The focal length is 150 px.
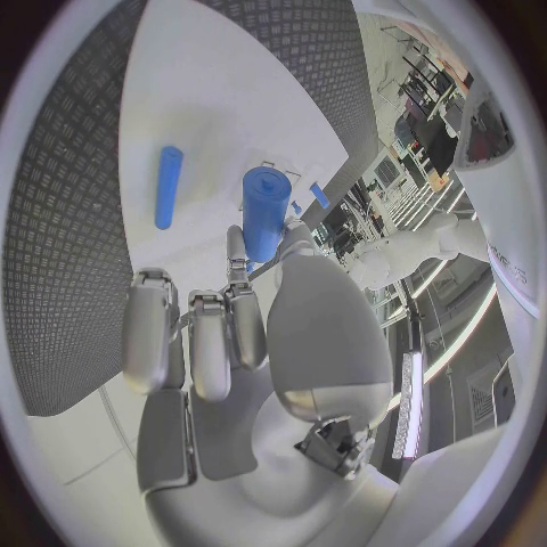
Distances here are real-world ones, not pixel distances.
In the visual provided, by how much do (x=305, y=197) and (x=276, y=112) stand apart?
22.0 cm

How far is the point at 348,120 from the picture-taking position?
6.97 inches

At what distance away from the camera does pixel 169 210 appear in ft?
0.304

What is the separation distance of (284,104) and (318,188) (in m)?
0.178

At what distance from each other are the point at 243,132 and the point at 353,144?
293mm

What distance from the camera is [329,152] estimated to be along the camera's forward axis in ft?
0.732

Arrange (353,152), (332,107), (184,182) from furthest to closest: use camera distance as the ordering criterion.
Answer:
(353,152)
(332,107)
(184,182)

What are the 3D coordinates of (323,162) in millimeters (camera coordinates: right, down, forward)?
(98, -157, 236)

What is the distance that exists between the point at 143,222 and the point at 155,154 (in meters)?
0.051

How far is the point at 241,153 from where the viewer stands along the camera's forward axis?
12.1cm

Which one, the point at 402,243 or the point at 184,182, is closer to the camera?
the point at 184,182

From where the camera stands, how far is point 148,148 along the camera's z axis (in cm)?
6.6

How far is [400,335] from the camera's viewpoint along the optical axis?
5.257 ft

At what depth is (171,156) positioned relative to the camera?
0.071m

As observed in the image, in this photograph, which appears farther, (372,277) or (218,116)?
(372,277)

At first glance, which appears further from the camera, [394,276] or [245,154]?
[394,276]

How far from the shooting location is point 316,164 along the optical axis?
22.6cm

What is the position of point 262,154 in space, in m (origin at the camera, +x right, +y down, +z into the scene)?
(-0.005, -0.096, 0.139)

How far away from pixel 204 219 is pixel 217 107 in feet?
0.314

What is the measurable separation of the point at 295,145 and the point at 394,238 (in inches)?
14.44

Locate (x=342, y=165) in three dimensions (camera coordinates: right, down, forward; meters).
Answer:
(0.184, -0.212, 0.318)

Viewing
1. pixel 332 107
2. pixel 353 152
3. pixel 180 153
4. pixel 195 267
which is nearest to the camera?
pixel 180 153

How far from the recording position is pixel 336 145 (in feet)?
0.722
